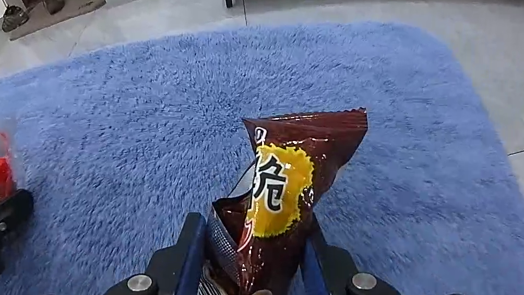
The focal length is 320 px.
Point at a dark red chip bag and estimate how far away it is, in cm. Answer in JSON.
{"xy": [259, 228], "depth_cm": 9.4}
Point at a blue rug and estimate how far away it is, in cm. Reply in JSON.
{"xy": [131, 137], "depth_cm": 20.1}
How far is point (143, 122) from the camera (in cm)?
20.8
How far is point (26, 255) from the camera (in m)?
0.156
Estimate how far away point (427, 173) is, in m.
0.155
